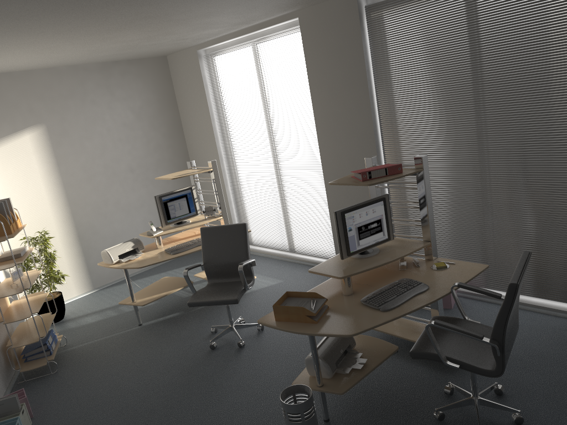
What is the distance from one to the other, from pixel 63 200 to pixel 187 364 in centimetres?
324

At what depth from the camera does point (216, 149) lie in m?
7.08

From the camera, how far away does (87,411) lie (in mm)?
3978

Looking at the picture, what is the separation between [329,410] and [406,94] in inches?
114

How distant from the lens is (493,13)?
153 inches

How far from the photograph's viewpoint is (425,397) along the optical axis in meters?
3.43

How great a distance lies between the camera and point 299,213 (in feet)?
20.6

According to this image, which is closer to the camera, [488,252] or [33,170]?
[488,252]

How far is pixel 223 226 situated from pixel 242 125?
2.20m

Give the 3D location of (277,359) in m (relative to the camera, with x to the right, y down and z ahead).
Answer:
(-0.06, 1.27, 4.25)

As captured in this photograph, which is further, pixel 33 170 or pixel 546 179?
pixel 33 170

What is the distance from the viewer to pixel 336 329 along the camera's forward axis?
3.07 m

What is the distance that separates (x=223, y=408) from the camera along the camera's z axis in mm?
3705

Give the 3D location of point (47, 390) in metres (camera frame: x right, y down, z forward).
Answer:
(-2.13, 1.60, 4.42)

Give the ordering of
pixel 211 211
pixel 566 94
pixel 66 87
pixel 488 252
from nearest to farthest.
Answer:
1. pixel 566 94
2. pixel 488 252
3. pixel 211 211
4. pixel 66 87

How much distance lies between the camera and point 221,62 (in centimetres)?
651

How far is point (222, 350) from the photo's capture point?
457 centimetres

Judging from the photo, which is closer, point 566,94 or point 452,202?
point 566,94

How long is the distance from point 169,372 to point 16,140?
11.9 ft

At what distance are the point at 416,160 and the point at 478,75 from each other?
1.06 meters

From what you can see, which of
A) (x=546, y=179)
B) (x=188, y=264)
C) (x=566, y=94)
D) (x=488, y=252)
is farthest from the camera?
(x=188, y=264)

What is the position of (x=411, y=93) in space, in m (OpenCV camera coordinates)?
(1.20, -1.12, 4.61)

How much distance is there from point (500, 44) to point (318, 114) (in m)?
2.05
